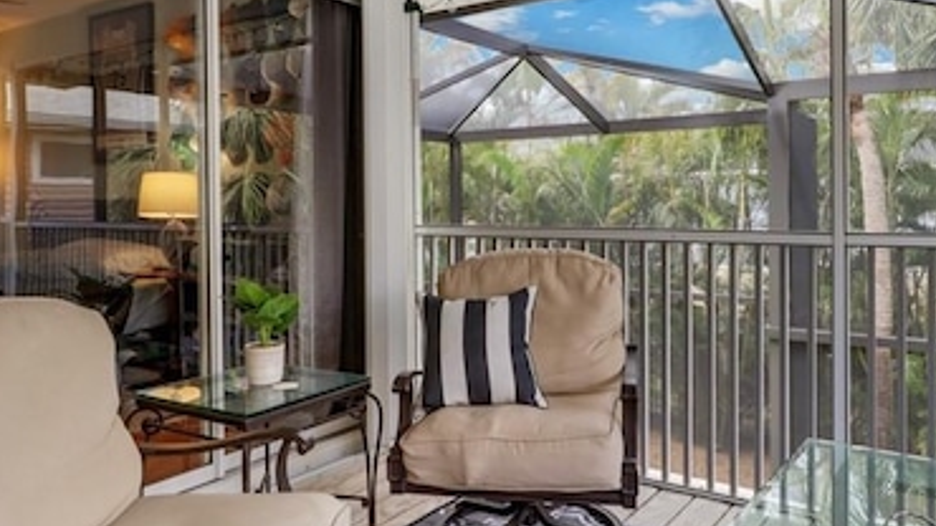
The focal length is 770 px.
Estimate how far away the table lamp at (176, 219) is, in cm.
299.0
